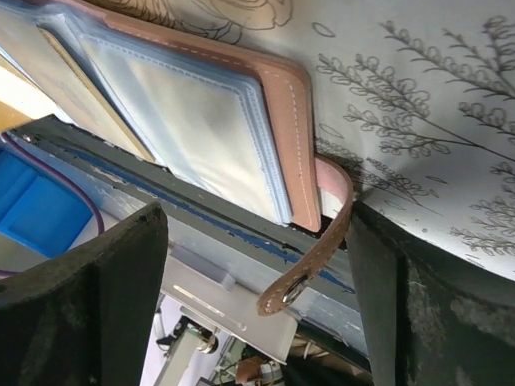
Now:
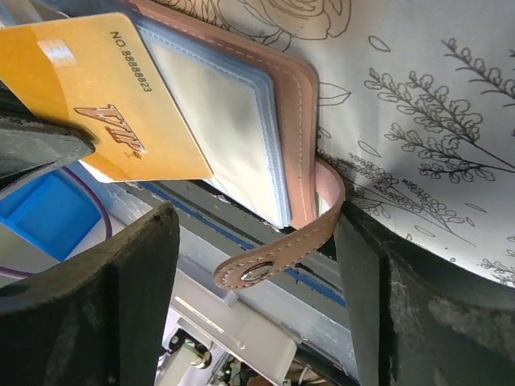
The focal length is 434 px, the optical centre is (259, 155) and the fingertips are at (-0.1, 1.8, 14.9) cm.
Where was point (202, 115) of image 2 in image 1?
[179, 122]
